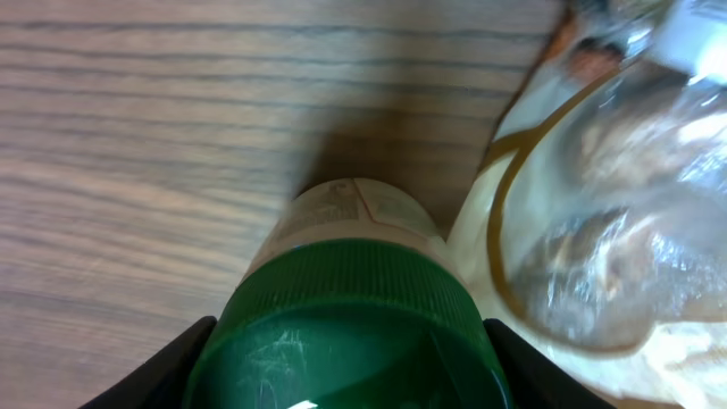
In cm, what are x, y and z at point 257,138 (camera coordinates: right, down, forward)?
(-3.8, -2.4, 13.7)

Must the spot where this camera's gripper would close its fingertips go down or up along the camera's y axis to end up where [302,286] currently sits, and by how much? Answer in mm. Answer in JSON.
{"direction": "up", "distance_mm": 20}

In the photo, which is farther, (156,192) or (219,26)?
(156,192)

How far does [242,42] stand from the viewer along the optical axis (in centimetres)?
12.2

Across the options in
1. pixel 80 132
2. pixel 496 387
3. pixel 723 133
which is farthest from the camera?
pixel 80 132

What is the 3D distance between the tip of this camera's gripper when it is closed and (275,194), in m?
0.072

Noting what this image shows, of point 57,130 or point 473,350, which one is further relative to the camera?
point 57,130

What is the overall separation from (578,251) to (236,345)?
0.130 meters

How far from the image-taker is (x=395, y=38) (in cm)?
11.8

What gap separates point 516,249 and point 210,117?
0.126m

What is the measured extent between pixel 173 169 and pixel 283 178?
0.145ft

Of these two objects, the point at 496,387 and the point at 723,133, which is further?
the point at 723,133

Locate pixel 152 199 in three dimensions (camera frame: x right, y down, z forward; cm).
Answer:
(-8.6, -0.1, 15.2)

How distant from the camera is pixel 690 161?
0.120 m

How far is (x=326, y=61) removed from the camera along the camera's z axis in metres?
0.123

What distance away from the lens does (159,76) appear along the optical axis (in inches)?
5.10

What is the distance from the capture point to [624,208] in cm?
13.1

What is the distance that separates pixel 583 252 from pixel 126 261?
0.195 m

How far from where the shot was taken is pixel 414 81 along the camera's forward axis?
0.124 m

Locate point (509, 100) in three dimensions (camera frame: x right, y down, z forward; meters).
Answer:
(0.050, -0.035, 0.124)

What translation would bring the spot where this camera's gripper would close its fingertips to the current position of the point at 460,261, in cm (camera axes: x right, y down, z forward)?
(4.1, -1.1, 5.6)

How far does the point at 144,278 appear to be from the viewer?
6.75 inches

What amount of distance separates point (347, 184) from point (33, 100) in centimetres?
12.2

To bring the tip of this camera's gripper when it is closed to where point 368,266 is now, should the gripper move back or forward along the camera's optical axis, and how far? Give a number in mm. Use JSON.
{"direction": "back", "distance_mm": 24}

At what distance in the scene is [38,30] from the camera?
12.6 centimetres

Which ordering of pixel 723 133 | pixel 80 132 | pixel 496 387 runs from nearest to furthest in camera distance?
pixel 496 387
pixel 723 133
pixel 80 132

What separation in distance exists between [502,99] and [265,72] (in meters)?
0.081
